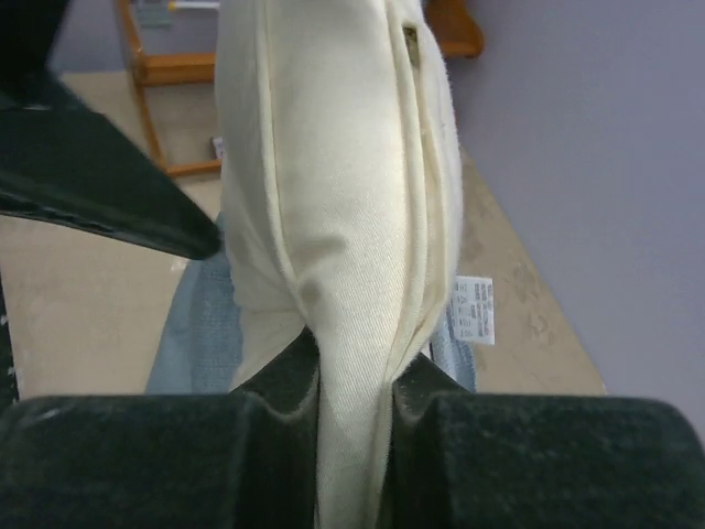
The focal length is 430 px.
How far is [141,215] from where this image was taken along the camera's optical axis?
0.114 metres

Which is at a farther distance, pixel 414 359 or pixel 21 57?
pixel 21 57

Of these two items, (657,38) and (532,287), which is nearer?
(657,38)

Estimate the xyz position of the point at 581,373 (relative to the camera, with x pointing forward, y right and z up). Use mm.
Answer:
(637, 329, -152)

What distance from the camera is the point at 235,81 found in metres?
0.113

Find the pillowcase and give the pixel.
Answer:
[198,331]

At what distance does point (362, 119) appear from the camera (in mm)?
96

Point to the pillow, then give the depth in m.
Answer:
(331, 219), 0.094 m

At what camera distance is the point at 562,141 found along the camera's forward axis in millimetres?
607

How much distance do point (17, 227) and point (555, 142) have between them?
70.7cm

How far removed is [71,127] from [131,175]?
0.79 inches

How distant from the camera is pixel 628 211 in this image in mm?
550

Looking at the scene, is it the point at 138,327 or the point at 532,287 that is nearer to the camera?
the point at 138,327

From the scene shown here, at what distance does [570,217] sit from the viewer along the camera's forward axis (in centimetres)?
62.8

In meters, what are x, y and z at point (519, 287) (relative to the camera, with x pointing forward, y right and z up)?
(0.675, 0.250, -0.026)

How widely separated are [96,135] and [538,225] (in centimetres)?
66.5

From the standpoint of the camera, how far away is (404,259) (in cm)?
9.3

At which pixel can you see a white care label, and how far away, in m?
(475, 309), 0.560 m

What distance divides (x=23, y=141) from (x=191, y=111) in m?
0.602

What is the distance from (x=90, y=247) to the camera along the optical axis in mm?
517
